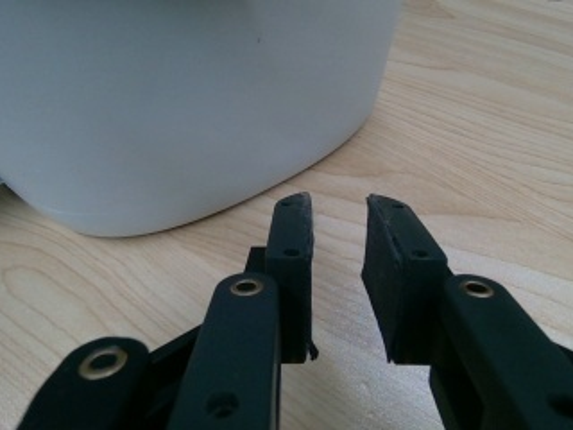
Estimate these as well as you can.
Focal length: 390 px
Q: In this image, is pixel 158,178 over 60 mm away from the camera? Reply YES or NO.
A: YES
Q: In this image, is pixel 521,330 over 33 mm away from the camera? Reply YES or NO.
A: YES
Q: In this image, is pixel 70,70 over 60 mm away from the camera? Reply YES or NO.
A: YES
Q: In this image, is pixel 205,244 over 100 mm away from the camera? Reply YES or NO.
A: YES
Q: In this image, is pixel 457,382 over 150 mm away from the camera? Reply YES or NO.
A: NO
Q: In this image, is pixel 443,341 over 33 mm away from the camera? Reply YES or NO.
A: YES
